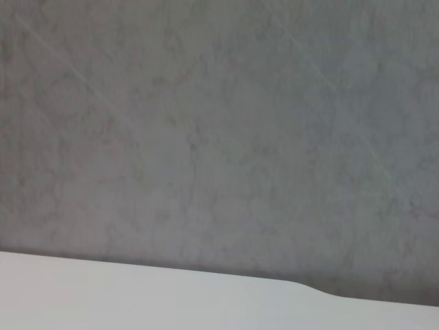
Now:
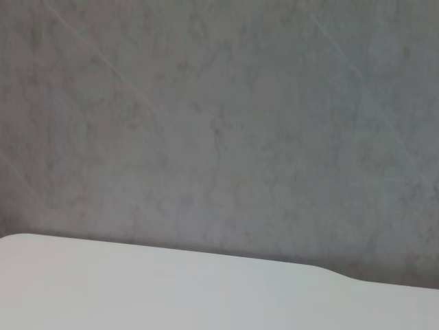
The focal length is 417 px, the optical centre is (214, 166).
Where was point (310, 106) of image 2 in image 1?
[286, 121]
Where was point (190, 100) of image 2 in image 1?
[165, 115]
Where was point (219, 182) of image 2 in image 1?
[196, 197]
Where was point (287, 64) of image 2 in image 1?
[263, 79]
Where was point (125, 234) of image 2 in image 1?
[99, 251]
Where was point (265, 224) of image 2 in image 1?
[243, 240]
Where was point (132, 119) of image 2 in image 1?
[106, 133]
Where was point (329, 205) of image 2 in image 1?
[306, 220]
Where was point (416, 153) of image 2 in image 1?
[391, 168]
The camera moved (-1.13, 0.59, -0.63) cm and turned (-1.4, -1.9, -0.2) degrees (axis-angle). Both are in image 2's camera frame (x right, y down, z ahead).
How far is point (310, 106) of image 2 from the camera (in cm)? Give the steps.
Same point in image 1: (286, 121)
Lens distortion: small
Corrected for the turn = (286, 121) rotated by (1.4, 1.9, 0.2) degrees = (301, 111)
Shift in x = 301 - 310 = -9 px, too small to triangulate
Estimated depth ≈ 46.0 cm
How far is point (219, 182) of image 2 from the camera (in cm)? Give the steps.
Same point in image 1: (196, 197)
Lens distortion: small
Corrected for the turn = (196, 197) rotated by (1.4, 1.9, 0.2) degrees = (210, 187)
Shift in x = 210 - 219 = -9 px, too small to triangulate
Estimated depth ≈ 49.6 cm
